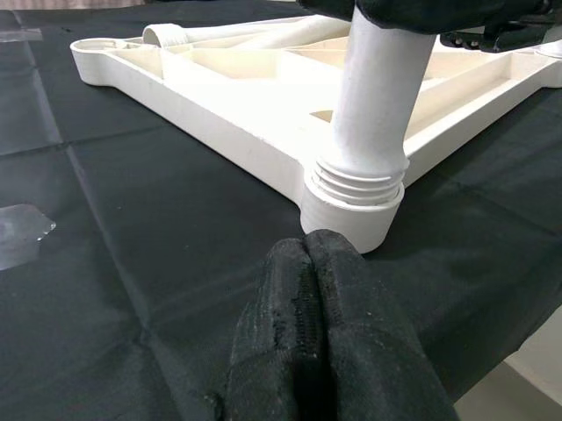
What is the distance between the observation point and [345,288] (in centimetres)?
6.7

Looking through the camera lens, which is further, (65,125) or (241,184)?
(65,125)

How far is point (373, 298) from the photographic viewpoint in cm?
6.5

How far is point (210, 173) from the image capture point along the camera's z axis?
27.9 centimetres

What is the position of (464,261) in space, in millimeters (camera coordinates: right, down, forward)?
(111, 32, 220)

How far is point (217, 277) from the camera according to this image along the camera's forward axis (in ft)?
0.650

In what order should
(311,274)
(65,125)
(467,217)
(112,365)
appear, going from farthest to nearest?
(65,125)
(467,217)
(112,365)
(311,274)

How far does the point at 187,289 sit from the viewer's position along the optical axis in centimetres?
19.0

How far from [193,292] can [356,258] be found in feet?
0.436

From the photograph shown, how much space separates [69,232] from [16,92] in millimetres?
273

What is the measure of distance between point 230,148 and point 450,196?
17.1 centimetres

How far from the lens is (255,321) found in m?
0.066

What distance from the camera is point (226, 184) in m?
0.267

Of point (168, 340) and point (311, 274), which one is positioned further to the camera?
point (168, 340)

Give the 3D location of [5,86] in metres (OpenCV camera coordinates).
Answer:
(-0.315, -0.139, 0.397)

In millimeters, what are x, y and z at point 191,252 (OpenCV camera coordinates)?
(-56, 25, 212)

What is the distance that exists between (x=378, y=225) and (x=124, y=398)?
0.148 meters

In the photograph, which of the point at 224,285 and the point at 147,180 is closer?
the point at 224,285

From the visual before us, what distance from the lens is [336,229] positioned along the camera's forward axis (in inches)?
7.78

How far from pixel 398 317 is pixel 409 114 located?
0.131 metres

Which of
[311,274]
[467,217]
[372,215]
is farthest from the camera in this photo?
[467,217]

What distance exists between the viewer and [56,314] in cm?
17.2

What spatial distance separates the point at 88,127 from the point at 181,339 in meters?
0.254
